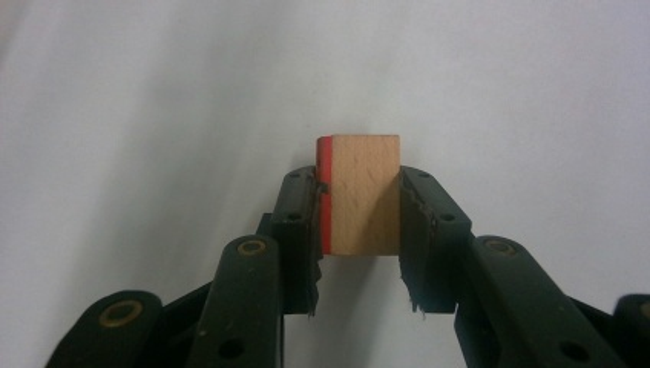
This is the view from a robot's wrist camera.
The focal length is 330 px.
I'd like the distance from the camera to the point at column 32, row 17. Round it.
Roughly 13 centimetres
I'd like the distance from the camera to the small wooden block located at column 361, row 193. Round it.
Roughly 9 centimetres
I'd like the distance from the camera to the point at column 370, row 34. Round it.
Roughly 13 centimetres
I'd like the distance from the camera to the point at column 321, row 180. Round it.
Roughly 9 centimetres
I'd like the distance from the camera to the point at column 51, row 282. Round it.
Roughly 12 centimetres
